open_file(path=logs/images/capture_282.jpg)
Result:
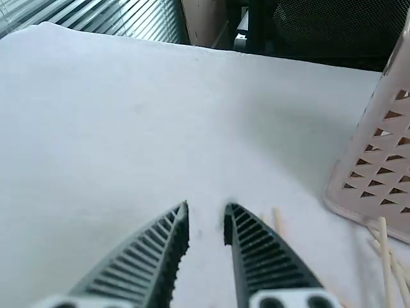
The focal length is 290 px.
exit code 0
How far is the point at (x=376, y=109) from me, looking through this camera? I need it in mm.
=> 194 mm.
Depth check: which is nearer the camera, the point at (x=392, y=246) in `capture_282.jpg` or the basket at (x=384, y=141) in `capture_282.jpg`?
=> The basket at (x=384, y=141) in `capture_282.jpg`.
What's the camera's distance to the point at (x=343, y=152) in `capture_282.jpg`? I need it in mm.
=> 312 mm.
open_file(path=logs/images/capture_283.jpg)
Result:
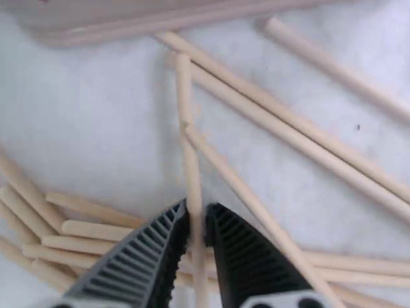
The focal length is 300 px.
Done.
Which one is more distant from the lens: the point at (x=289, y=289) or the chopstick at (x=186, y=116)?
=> The chopstick at (x=186, y=116).
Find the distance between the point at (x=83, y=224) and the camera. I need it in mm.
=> 133 mm.
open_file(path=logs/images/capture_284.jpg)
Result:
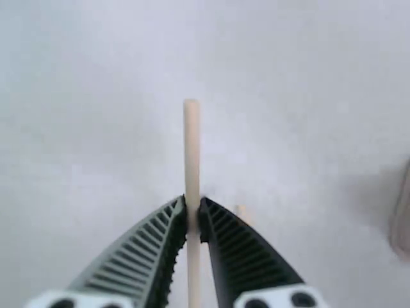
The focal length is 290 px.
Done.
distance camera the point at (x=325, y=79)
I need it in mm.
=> 166 mm.
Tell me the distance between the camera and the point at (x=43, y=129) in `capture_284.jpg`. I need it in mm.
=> 180 mm.
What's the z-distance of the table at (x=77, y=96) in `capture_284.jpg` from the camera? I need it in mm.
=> 176 mm.
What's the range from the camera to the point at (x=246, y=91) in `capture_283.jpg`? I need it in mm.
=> 121 mm.
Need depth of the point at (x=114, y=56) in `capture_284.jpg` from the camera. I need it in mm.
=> 171 mm.
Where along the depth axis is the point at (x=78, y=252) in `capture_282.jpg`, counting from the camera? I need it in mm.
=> 255 mm.
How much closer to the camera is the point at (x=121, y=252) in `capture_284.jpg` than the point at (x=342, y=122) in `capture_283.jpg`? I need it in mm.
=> 29 mm.
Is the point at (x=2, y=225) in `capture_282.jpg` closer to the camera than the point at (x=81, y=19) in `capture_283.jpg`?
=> No.
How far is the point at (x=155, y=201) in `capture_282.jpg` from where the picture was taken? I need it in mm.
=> 284 mm.
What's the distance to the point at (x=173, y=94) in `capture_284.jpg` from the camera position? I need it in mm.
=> 172 mm.
